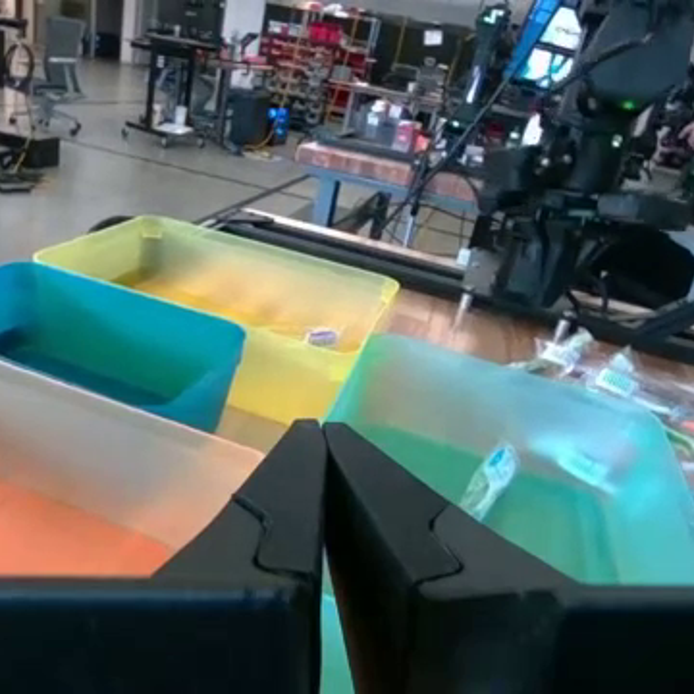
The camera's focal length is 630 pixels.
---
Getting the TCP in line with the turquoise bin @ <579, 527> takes 0.190 metres to the right and 0.183 metres down.
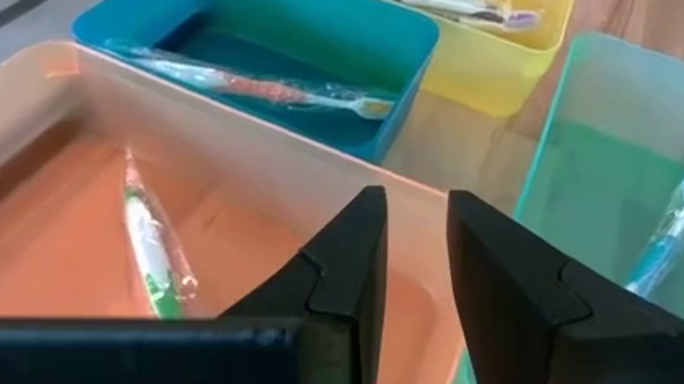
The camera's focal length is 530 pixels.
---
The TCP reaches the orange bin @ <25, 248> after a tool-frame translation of 0.190 metres to the left, 0.095 metres down and 0.137 metres forward.
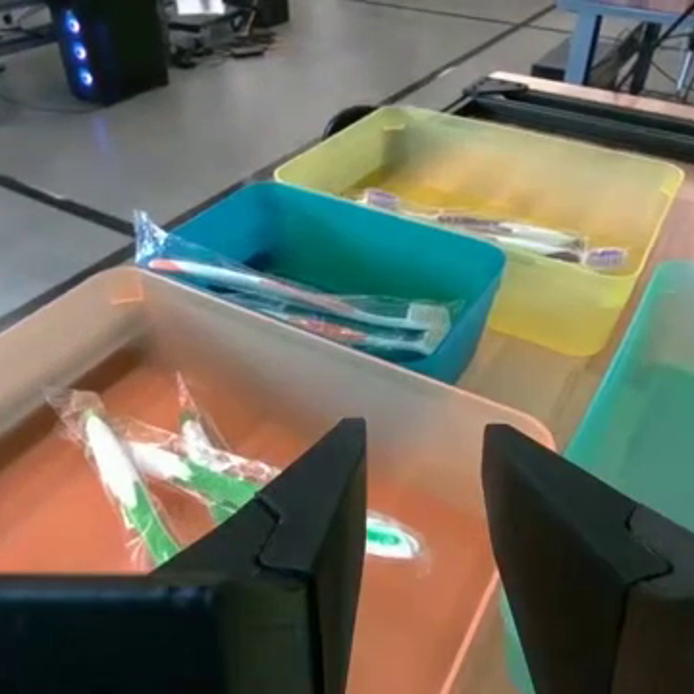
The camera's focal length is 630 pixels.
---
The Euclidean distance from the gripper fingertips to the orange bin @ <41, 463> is 0.280 metres.
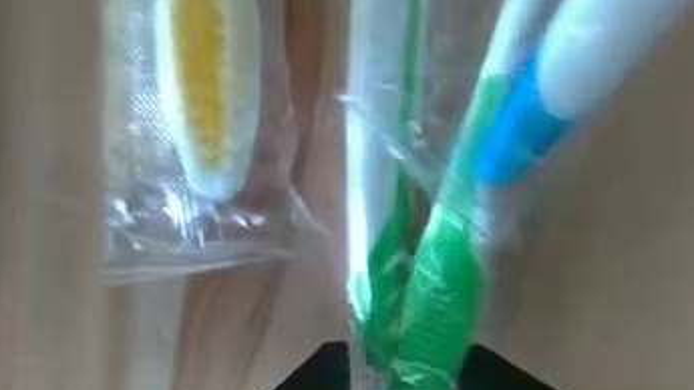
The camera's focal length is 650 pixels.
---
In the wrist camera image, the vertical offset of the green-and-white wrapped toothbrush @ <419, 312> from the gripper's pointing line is 0.012 metres up.
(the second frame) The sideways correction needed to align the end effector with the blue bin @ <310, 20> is 0.053 metres to the left.
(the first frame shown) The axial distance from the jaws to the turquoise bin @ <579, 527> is 0.236 metres.
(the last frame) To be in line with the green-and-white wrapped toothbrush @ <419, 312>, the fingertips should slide 0.003 metres to the right.
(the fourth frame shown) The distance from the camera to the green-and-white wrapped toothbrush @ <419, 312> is 0.107 metres.
